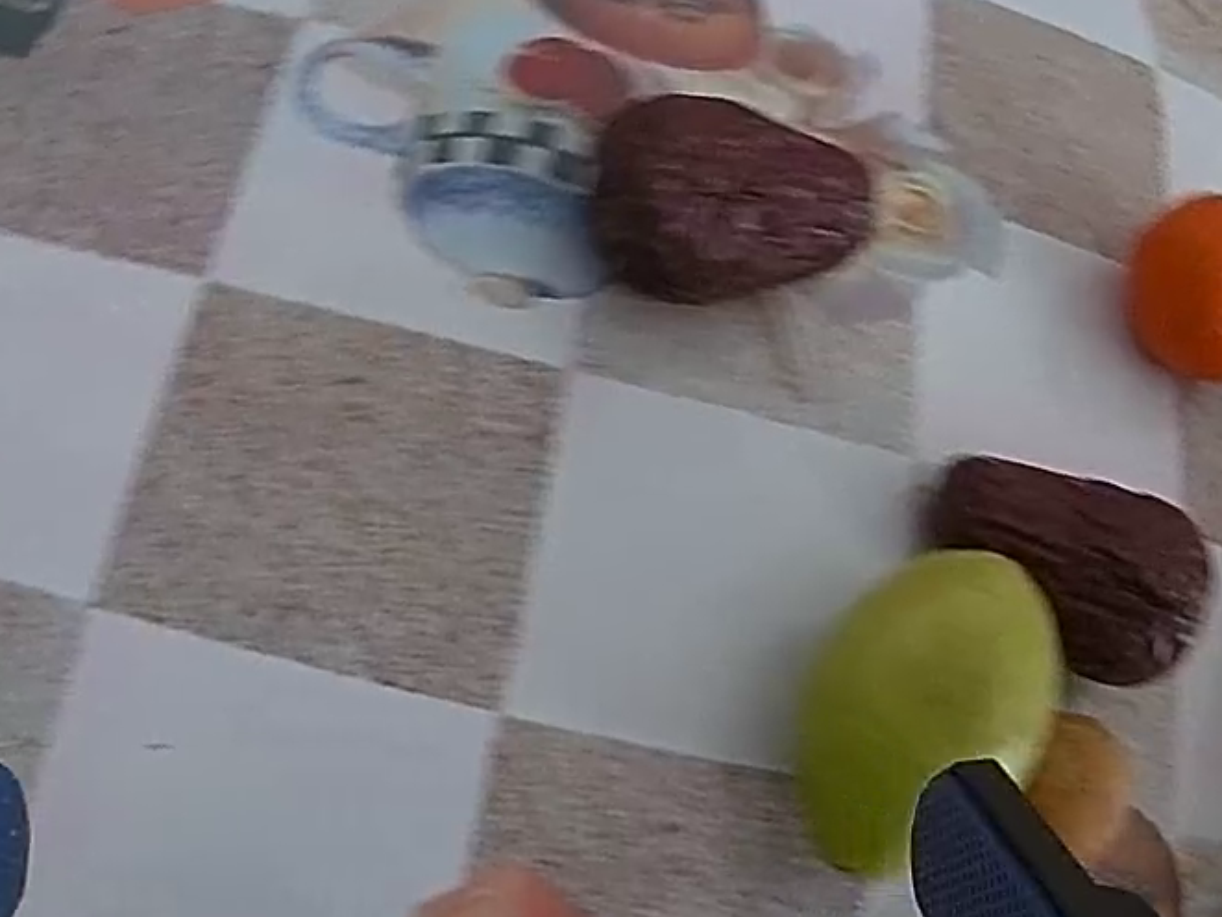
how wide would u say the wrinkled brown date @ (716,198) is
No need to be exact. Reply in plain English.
It's about 34 millimetres across.
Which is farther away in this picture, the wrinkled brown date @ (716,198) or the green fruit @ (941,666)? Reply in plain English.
It would be the wrinkled brown date.
